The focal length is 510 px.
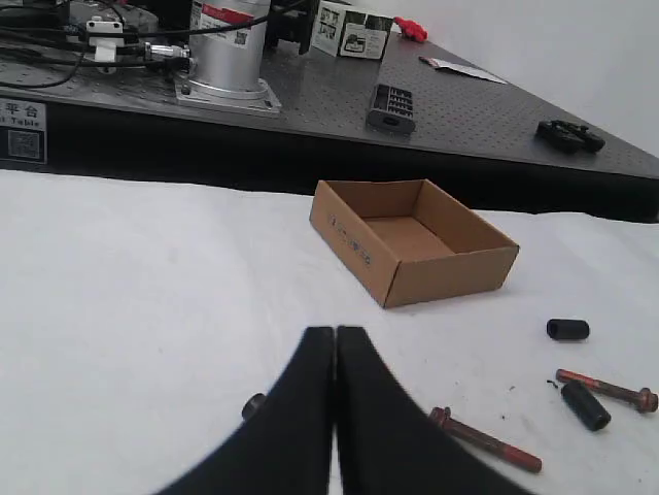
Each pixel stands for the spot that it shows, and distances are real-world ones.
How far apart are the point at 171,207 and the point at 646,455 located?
0.360m

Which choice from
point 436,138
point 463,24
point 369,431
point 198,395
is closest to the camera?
point 369,431

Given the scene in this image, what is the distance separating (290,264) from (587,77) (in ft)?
2.883

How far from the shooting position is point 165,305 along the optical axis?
30.6 centimetres

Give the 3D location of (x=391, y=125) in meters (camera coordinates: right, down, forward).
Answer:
(0.075, -0.122, 0.618)

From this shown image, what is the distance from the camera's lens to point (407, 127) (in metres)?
0.617

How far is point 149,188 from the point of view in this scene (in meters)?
0.437

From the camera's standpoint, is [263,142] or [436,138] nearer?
[263,142]

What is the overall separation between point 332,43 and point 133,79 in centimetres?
49.1

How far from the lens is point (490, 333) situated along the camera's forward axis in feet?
1.152

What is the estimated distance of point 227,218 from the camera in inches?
16.42

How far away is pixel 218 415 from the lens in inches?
9.62

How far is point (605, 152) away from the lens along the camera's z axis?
766 millimetres

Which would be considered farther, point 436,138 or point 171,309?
point 436,138

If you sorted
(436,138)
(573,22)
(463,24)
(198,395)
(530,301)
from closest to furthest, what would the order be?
(198,395)
(530,301)
(436,138)
(573,22)
(463,24)

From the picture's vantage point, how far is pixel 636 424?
0.304 metres

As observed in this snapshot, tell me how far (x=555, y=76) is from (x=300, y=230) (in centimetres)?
86.5

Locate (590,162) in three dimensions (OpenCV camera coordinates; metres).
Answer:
(0.348, -0.084, 0.685)

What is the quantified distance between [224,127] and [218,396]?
318 millimetres

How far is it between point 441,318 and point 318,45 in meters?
0.785

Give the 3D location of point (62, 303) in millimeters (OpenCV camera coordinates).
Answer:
(-152, 44, 291)

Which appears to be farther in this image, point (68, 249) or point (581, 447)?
point (68, 249)

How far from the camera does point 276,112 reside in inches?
22.14
